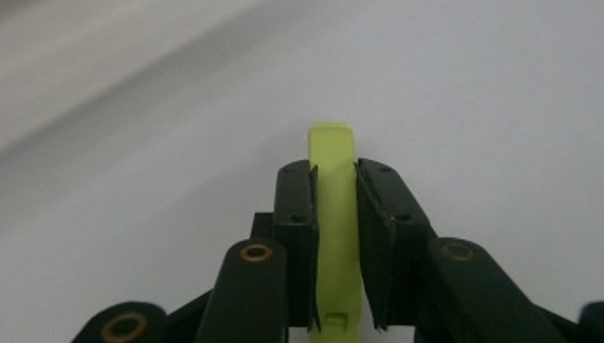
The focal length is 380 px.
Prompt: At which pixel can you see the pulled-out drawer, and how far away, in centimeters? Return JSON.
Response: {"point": null, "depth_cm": null}

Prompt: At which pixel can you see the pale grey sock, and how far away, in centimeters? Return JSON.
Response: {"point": null, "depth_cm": null}

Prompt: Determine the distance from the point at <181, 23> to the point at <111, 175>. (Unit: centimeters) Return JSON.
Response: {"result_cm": 6.9}

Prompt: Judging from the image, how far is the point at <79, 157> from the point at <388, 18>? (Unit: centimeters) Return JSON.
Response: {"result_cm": 13.2}

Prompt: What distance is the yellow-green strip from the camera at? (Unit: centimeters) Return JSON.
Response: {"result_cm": 8.5}

